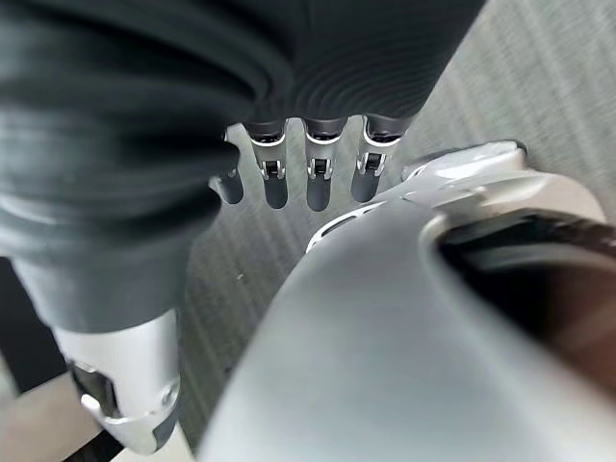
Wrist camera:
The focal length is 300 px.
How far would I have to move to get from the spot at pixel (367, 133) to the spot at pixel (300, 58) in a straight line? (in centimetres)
7.6
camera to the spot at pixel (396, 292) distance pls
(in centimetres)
9.4
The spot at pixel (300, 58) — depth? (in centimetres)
6.2
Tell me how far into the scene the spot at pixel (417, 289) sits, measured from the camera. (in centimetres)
9.4
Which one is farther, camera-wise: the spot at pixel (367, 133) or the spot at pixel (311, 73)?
spot at pixel (367, 133)
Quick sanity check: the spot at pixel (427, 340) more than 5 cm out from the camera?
Yep
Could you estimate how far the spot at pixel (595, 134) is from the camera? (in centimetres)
49.2
